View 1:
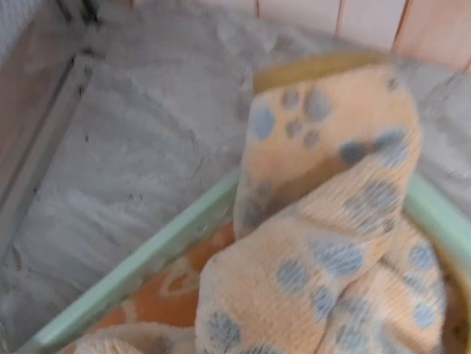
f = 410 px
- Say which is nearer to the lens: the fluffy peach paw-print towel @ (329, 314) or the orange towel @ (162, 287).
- the fluffy peach paw-print towel
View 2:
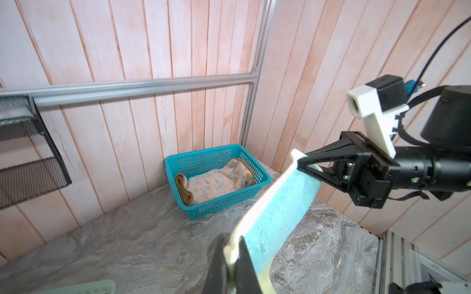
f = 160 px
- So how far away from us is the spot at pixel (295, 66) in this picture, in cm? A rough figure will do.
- 70 centimetres
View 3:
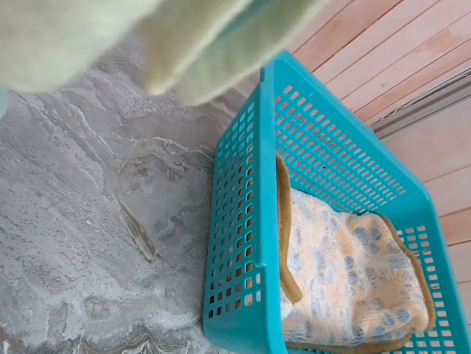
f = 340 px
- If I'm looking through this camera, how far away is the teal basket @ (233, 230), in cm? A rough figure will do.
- 27 centimetres
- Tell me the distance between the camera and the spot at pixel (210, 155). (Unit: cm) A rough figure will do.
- 36 centimetres
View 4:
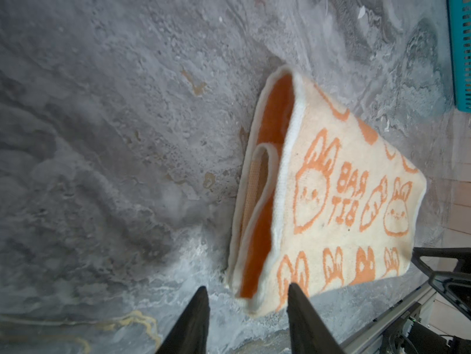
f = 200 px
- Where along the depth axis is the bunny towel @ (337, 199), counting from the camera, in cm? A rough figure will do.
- 15 centimetres
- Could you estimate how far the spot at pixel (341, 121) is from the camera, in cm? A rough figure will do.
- 13 centimetres
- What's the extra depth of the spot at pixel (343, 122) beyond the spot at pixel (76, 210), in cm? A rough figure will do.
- 5 centimetres
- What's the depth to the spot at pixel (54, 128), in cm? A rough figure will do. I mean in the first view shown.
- 36 centimetres
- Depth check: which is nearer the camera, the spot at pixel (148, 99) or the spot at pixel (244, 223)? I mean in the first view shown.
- the spot at pixel (244, 223)
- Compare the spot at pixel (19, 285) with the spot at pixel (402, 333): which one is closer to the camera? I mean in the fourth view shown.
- the spot at pixel (19, 285)
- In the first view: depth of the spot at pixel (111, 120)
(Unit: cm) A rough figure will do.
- 35 centimetres
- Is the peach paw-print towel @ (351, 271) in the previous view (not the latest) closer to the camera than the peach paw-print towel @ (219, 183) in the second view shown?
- yes
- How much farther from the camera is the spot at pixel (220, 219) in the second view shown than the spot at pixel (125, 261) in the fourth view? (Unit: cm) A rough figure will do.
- 48 centimetres
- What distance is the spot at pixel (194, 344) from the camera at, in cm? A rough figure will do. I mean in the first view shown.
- 17 centimetres
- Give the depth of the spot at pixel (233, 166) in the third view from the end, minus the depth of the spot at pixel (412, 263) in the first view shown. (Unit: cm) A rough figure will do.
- 55 centimetres
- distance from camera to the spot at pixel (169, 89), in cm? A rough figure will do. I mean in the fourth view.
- 10 centimetres
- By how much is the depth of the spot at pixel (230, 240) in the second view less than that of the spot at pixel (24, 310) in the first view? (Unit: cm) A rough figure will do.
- 20 centimetres
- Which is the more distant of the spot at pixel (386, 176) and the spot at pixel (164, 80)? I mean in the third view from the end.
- the spot at pixel (164, 80)
